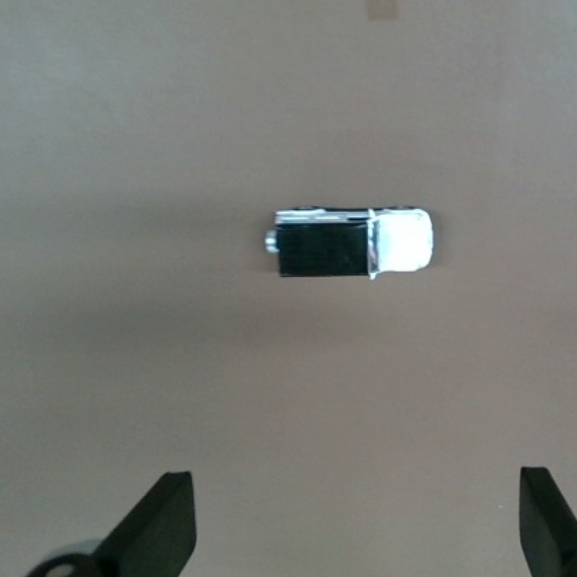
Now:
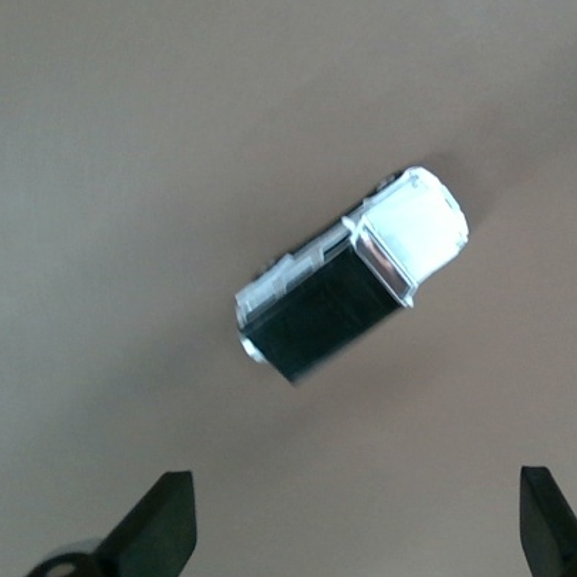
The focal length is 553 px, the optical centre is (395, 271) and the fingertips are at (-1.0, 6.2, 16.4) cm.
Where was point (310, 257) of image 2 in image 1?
[338, 217]
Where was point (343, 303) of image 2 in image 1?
[341, 251]
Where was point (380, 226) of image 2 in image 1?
[384, 226]
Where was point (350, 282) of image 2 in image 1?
[353, 242]
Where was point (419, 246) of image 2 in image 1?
[396, 252]
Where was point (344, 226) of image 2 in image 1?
[368, 213]
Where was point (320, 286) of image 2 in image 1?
[335, 233]
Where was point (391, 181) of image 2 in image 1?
[406, 208]
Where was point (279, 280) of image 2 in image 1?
[312, 216]
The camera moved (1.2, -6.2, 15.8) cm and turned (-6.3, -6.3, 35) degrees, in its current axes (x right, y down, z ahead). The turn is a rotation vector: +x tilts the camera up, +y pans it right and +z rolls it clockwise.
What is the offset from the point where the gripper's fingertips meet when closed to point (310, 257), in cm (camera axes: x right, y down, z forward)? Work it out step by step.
Same point in image 1: (338, 217)
Lens distortion: small
Without the rotation = (338, 217) rotated by (6.3, 6.3, -35) degrees = (356, 184)
Shift in y = 184 − 257 = -73 px
Pixels from centre = 184 − 271 = -87 px
Depth = (focal length × move down − pixels from centre × move ahead) / shift = (553 × (-6.2) − (-87) × 15.8) / (-73) = (-3428.6 − (-1374.6)) / (-73) = -2054 / (-73) = 28.1 cm
Right of the camera = (x − centre x) × depth / focal length = (310 − 395) × 28.1 / 553 = -4.3 cm
Down from the camera = (y − centre y) × depth / focal length = (257 − 271) × 28.1 / 553 = -0.7 cm
From the fingertips = (right, down, depth) − fingertips = (-4.3, -0.7, 28.1) − (-1.0, 6.2, 16.4) = (-3.3, -6.9, 11.7) cm
Between the fingers? no
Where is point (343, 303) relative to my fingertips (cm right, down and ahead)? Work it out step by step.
Same point in image 1: (341, 251)
Lens distortion: small
Without the rotation = (341, 251) rotated by (6.3, 6.3, -35) degrees = (378, 210)
Shift in y = 210 − 303 = -93 px
Pixels from centre = 210 − 271 = -61 px
Depth = (focal length × move down − pixels from centre × move ahead) / shift = (553 × (-6.2) − (-61) × 15.8) / (-93) = (-3428.6 − (-963.8)) / (-93) = -2464.8 / (-93) = 26.5 cm
Right of the camera = (x − centre x) × depth / focal length = (343 − 395) × 26.5 / 553 = -2.5 cm
Down from the camera = (y − centre y) × depth / focal length = (303 − 271) × 26.5 / 553 = 1.5 cm
From the fingertips = (right, down, depth) − fingertips = (-2.5, 1.5, 26.5) − (-1.0, 6.2, 16.4) = (-1.5, -4.7, 10.1) cm
Between the fingers? no
